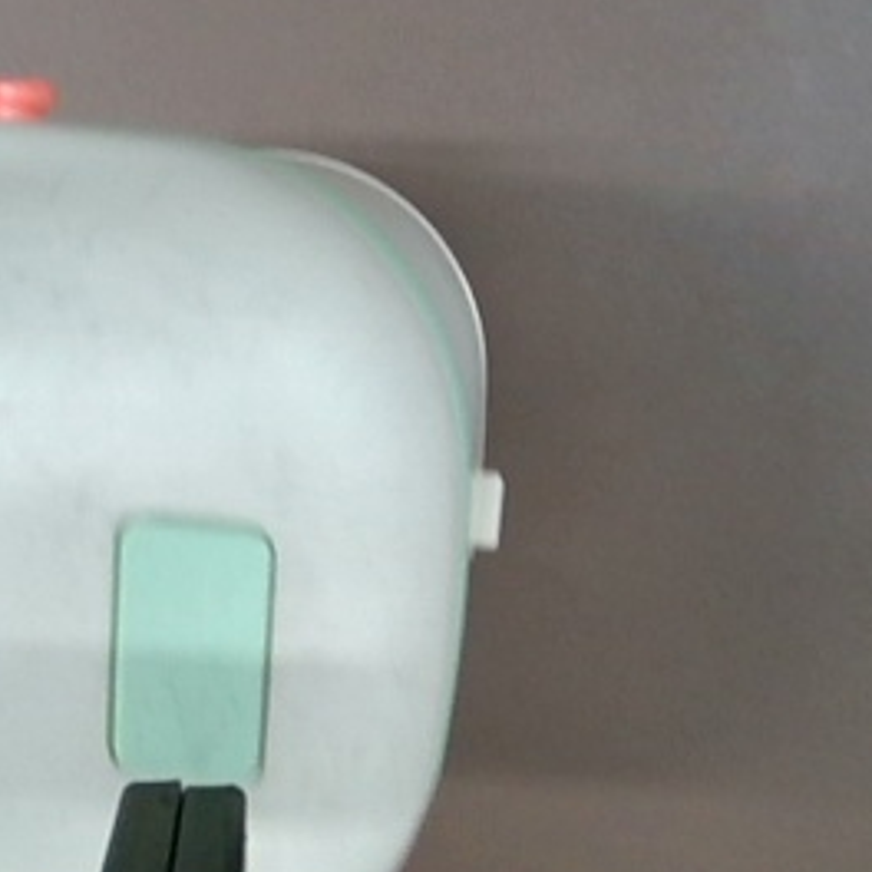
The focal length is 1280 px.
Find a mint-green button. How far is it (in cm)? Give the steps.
Pixel: (189, 576)
Endpoints: (113, 646), (268, 654)
Size in pixels = √((268 − 113)² + (654 − 646)²) = 155 px
Actual size ≈ 2.5 cm
Depth = focal length × actual size / size in pixels = 1280 × 2.5 / 155 = 20.6 cm
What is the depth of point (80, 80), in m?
0.38
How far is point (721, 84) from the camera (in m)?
0.34
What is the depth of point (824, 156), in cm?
34.0
